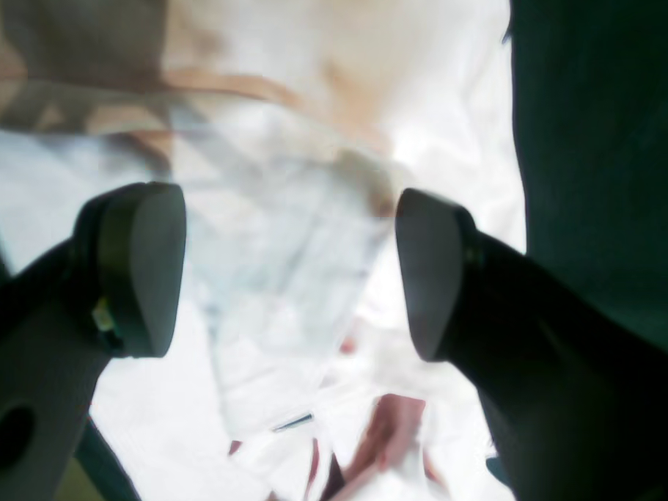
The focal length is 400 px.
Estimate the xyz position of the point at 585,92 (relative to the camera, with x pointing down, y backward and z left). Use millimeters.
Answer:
(-60, -161, -94)

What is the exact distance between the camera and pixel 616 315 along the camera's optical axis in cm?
21.0

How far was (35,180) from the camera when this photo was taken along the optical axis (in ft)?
0.456

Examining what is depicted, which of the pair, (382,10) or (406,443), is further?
(406,443)

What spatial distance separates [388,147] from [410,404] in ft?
0.410

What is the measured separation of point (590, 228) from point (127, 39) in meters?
0.198

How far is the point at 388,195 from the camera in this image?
16.1 centimetres

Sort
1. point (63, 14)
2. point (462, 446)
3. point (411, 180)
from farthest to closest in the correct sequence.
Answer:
point (462, 446) > point (411, 180) > point (63, 14)

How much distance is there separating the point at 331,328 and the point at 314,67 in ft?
0.345

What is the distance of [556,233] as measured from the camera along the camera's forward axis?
18.5cm

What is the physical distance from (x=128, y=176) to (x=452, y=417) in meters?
0.190

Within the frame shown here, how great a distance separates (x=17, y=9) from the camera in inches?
4.62

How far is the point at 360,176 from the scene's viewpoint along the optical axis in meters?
0.156

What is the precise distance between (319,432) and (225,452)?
2.06 inches

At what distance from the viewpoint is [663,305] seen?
0.212 meters

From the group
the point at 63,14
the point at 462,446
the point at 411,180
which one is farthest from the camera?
the point at 462,446

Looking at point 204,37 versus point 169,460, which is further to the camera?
point 169,460

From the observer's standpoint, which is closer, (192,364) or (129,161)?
(129,161)

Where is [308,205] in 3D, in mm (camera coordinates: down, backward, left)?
(-18, -156, 10)

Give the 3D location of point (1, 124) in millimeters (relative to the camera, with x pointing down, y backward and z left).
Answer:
(-45, -128, 117)

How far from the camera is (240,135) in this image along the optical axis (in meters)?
0.140

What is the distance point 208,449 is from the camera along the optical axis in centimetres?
20.8

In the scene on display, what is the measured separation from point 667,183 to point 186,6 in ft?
0.663
